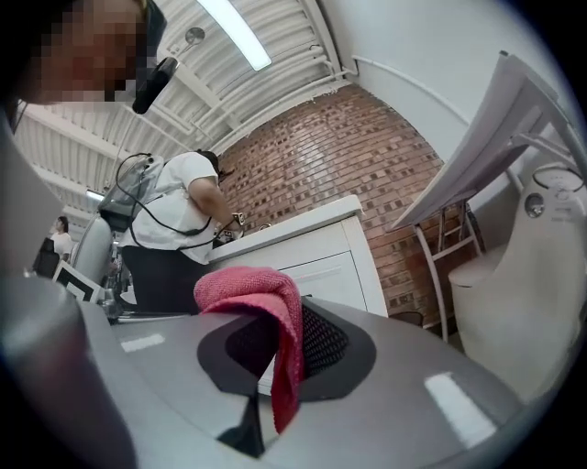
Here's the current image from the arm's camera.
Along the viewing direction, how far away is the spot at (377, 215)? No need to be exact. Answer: 80 cm.
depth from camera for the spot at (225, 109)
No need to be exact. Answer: 151 cm.
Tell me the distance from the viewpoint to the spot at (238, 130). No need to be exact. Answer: 174 cm.
